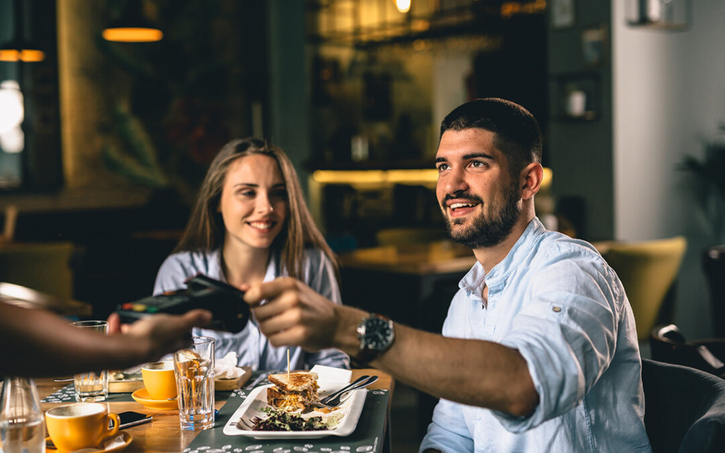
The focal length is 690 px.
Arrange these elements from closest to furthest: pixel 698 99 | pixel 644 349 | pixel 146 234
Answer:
1. pixel 644 349
2. pixel 698 99
3. pixel 146 234

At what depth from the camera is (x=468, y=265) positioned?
4.15 m

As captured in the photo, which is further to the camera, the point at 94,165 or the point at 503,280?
the point at 94,165

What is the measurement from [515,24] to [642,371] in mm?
6076

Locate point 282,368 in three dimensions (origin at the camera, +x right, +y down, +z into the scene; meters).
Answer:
(-0.25, 0.45, 2.18)

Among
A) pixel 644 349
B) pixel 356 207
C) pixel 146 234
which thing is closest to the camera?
pixel 644 349

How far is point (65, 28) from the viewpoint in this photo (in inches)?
273

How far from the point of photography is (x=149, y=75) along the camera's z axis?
7461 mm

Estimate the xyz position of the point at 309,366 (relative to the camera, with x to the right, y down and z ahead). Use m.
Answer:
(-0.17, 0.45, 2.23)

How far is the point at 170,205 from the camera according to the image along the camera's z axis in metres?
7.40

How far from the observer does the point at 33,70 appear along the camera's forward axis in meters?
6.68

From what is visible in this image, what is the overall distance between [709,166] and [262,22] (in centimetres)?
541

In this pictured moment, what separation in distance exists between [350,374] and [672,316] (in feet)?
9.91

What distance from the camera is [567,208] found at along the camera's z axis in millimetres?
5242

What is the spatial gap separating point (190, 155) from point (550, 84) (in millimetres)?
4182

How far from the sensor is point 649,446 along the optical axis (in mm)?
1386

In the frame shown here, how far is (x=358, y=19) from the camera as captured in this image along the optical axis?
9.33 meters

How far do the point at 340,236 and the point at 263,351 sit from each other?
112 inches

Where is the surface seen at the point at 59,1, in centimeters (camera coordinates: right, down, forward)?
(-302, -225, 689)

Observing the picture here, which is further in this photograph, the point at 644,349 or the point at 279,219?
the point at 644,349

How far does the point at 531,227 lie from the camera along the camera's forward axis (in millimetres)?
1562

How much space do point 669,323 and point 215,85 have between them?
5.70 metres
